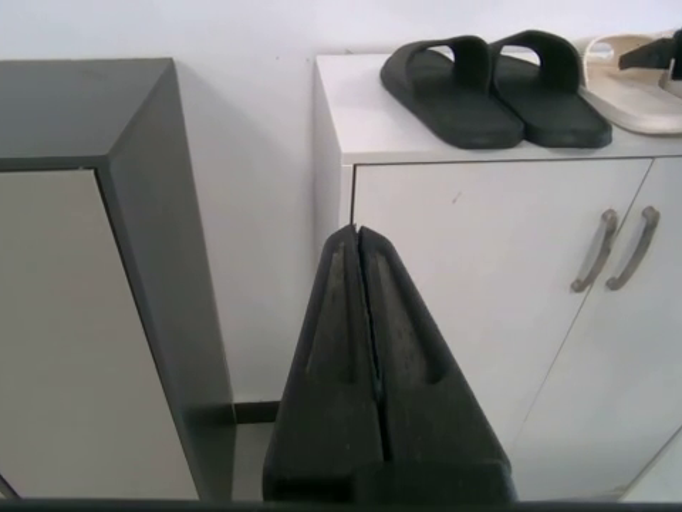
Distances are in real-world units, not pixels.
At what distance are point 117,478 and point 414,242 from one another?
0.50 metres

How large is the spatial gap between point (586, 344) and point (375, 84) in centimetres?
37.8

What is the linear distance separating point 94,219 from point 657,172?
1.549 feet

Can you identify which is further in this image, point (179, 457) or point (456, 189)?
point (179, 457)

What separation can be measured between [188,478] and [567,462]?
1.885 ft

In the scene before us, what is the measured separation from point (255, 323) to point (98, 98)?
0.54 m

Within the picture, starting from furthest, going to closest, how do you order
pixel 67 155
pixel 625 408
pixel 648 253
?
pixel 625 408
pixel 648 253
pixel 67 155

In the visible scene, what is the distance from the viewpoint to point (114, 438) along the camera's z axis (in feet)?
1.76

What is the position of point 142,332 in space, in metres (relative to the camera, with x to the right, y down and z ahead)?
(-0.191, 0.073, 0.437)

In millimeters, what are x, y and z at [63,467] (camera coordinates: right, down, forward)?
(-352, 267, 563)

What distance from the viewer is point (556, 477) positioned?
0.75 metres

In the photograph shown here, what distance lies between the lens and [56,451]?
54.1 cm

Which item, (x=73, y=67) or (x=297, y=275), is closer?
(x=73, y=67)

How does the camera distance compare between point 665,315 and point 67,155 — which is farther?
point 665,315

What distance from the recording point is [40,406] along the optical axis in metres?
0.48

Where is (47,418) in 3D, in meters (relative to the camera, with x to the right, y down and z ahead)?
(-0.330, 0.183, 0.500)

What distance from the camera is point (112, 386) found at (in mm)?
478

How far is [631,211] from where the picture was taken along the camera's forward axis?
43.4 centimetres

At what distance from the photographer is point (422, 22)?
57.7 centimetres

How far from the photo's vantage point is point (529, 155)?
39.8 cm

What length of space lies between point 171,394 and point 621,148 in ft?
1.63

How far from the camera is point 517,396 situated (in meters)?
0.59

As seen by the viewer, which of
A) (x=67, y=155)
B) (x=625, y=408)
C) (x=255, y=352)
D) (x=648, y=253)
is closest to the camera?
(x=67, y=155)
